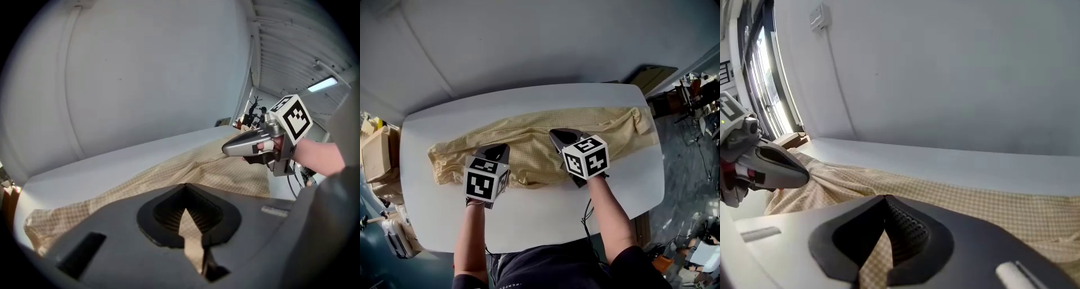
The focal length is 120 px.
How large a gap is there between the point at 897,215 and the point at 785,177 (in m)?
0.156

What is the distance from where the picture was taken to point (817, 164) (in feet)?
0.839

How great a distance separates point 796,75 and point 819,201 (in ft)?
2.089

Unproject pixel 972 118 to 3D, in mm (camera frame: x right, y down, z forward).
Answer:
(197, -68, 298)

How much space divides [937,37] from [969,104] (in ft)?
0.616

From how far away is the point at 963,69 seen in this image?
24.7cm

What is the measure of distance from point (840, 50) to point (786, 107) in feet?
4.645

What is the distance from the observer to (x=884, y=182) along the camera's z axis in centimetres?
21.0

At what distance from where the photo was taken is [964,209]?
143 mm

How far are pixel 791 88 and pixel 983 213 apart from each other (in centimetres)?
86.9

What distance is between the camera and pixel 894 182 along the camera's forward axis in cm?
20.6

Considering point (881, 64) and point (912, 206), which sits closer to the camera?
point (912, 206)

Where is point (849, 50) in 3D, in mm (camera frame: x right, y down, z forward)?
(-163, -313, 308)

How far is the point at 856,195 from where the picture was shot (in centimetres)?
19.3

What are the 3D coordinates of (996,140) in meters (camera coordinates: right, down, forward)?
(0.278, -0.009, 0.298)

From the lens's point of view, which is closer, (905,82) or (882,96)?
(905,82)

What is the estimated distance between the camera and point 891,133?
0.411 metres

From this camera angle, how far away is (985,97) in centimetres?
26.1

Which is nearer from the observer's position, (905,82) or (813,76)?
(905,82)

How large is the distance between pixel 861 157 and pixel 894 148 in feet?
0.312

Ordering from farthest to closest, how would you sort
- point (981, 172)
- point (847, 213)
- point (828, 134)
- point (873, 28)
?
point (828, 134)
point (873, 28)
point (981, 172)
point (847, 213)

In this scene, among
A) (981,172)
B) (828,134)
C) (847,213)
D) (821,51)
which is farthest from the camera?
(828,134)

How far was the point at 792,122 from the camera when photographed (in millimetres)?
1158
